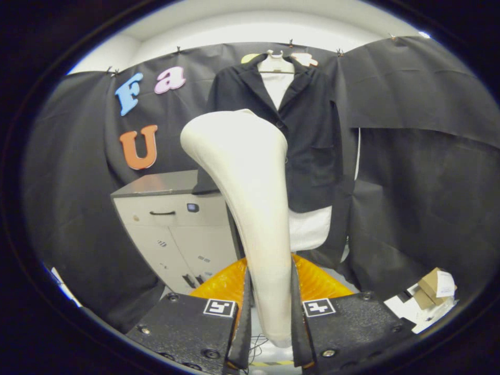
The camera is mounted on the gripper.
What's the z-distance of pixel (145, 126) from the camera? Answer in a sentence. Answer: From the lens, pixel (145, 126) is about 83 cm away.
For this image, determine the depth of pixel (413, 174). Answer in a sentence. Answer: From where the picture was taken, pixel (413, 174) is about 53 cm away.
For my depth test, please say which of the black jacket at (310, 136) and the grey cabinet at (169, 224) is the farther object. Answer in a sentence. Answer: Comparing the black jacket at (310, 136) with the grey cabinet at (169, 224), the object at greater depth is the grey cabinet.
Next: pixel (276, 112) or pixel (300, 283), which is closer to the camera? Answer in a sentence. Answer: Measured from the camera, the closer of pixel (276, 112) and pixel (300, 283) is pixel (300, 283).
